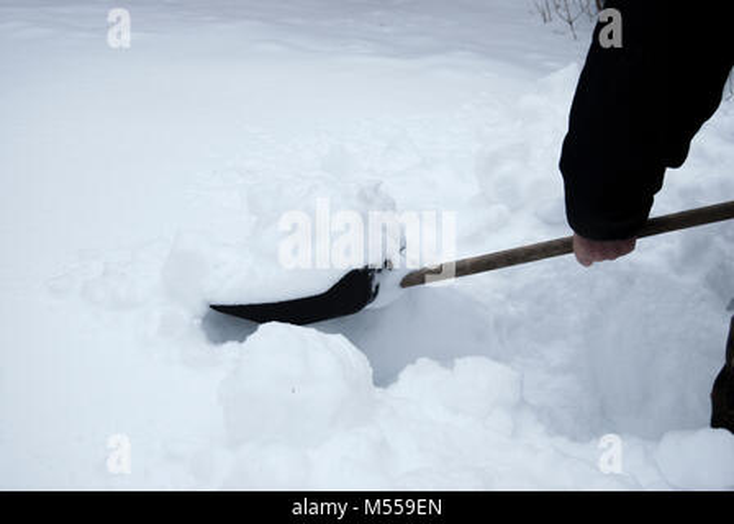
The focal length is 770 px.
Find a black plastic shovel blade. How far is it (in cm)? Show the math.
Position in the image: (313, 305)
Endpoints: (212, 308), (377, 289)
Apparent size = √((377 - 212)² + (308 - 289)²) = 166 px
Actual size ≈ 30.0 cm
Depth = focal length · actual size / apparent size = 770 · 30.0 / 166 = 139.2 cm
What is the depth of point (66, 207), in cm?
160.7
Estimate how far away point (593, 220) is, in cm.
108.3
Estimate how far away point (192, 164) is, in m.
1.786
